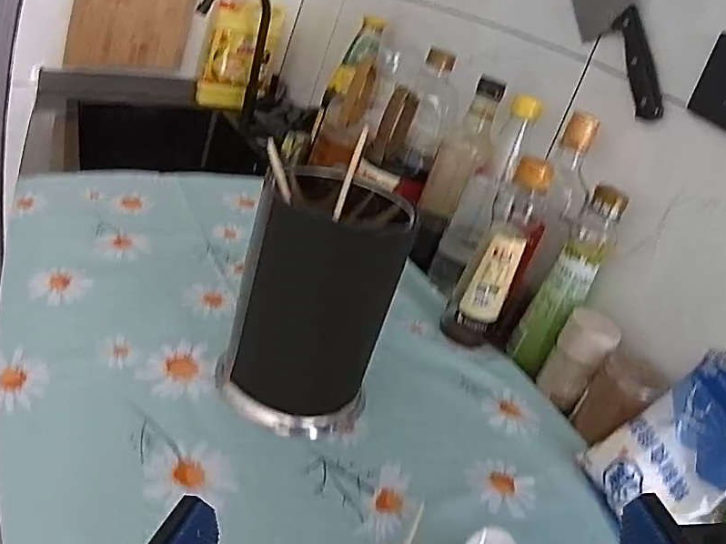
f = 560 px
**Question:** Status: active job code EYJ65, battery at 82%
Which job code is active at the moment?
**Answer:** EYJ65

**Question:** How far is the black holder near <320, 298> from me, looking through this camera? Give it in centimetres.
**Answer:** 34.2 cm

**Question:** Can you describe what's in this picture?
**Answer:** A black cylindrical container with a couple of thin sticks in it stands on a light blue flowered cloth, with bottles of sauces and seasonings along a tiled wall and a dark sink behind.

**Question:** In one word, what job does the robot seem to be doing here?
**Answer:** Tidying

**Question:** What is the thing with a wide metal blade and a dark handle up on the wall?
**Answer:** A kitchen cleaver

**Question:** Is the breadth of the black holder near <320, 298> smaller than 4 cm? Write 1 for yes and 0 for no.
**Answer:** 0

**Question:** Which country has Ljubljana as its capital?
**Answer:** Slovenia

